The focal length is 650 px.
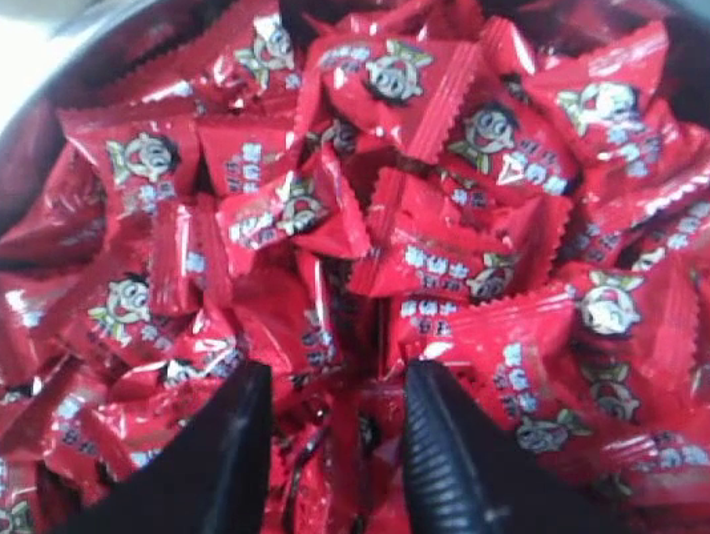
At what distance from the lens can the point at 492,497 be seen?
0.08 m

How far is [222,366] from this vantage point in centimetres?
15.4

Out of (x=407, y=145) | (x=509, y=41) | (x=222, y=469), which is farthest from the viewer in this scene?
(x=509, y=41)

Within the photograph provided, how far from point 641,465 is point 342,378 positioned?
0.213ft

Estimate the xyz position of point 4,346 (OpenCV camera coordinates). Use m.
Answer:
(-0.087, 0.020, 0.164)

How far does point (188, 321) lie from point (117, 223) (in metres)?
0.03

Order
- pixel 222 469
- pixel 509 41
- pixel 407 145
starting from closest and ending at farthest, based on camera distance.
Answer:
pixel 222 469 → pixel 407 145 → pixel 509 41

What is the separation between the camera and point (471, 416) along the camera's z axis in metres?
0.10

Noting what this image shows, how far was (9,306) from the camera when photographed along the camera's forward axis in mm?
165

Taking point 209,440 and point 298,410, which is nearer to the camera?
point 209,440

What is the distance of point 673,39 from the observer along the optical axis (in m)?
0.14

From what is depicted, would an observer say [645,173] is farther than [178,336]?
No

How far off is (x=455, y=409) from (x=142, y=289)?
0.09 meters

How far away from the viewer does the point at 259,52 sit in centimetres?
15.4

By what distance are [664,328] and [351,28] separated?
0.312 ft

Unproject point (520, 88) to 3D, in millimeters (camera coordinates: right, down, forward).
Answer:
(39, -42, 153)

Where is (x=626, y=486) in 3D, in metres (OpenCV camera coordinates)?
(0.054, 0.044, 0.136)

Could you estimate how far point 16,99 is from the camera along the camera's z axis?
0.502 ft

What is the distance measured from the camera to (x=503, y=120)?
0.14 metres

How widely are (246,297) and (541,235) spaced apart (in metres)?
0.07

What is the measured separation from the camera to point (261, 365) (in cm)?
11.3

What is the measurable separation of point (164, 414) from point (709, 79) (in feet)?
0.46

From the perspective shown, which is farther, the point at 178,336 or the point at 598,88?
the point at 178,336
